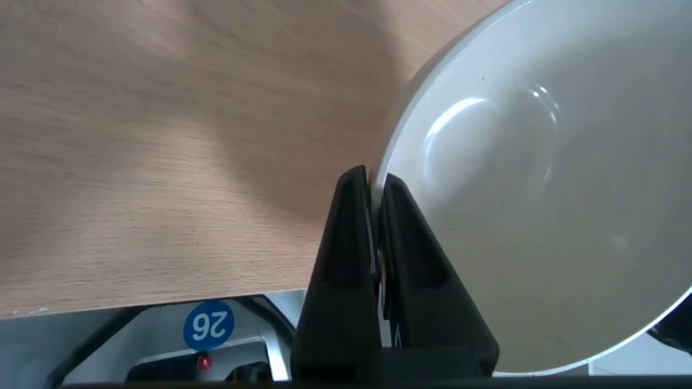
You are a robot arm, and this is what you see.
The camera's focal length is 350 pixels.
(1) From the camera's point of view, is the large cream bowl at column 541, row 185 more than 10 cm away?
a: No b: Yes
Solution: b
(2) From the camera's point of view, is the spot at pixel column 653, row 27 more than 30 cm away?
a: Yes b: No
Solution: b
(3) From the camera's point of view, is the spot at pixel column 186, row 191 more than 7 cm away?
a: Yes b: No
Solution: a
(4) From the camera's point of view, is the spot at pixel column 290, row 195 more than 38 cm away?
a: No b: Yes
Solution: a
(5) From the camera's point of view, is the spot at pixel column 64, row 325 more than 100 cm away?
a: No b: Yes
Solution: a
(6) From the camera's point of view, is the spot at pixel column 591, row 246 more than 10 cm away?
a: No b: Yes
Solution: b
